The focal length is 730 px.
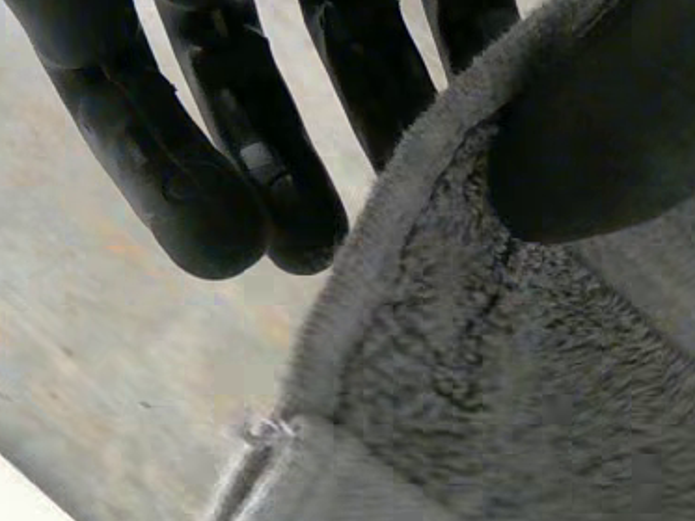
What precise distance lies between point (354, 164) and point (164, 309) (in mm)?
232

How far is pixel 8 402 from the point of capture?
72.3 cm

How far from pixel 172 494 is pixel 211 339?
153mm

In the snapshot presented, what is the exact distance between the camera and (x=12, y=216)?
73.5 centimetres

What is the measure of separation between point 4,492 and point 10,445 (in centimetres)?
4.2

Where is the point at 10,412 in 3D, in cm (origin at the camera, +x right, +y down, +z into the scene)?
(-31.8, 14.5, 72.3)

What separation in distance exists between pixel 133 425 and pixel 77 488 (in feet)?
0.258

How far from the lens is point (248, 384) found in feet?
2.357

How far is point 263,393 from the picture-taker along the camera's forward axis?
71.8 cm

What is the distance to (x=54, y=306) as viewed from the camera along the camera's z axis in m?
0.728

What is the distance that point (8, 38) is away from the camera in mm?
746

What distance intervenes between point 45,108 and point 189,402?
316 millimetres

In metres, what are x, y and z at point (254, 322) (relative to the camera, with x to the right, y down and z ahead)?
(-0.089, 0.061, 0.722)

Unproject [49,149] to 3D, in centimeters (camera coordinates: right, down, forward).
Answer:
(-28.4, -10.6, 73.7)

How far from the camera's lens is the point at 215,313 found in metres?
0.723

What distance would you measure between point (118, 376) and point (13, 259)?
0.491 feet

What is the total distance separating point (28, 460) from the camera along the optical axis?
0.717 metres

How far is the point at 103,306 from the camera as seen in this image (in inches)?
28.60
